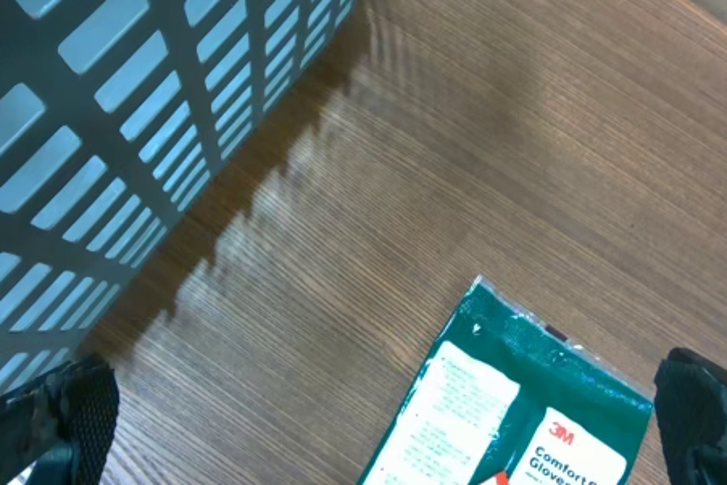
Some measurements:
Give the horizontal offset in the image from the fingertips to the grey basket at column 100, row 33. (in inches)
2.8in to the left
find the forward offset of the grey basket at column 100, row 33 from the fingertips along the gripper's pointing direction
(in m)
0.064m
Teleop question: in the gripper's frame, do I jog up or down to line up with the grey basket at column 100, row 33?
up
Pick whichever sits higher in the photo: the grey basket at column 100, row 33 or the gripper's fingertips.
the grey basket at column 100, row 33
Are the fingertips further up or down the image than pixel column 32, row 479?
up
